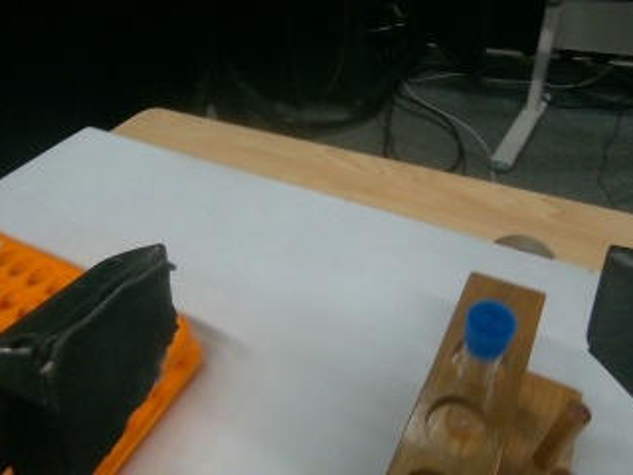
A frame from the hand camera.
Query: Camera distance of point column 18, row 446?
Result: 54 millimetres
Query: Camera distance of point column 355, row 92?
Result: 1604 millimetres
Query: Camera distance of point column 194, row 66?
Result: 1527 millimetres
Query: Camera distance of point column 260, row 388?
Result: 274 millimetres
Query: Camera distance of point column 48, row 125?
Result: 1108 millimetres
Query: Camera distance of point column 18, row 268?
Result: 325 millimetres
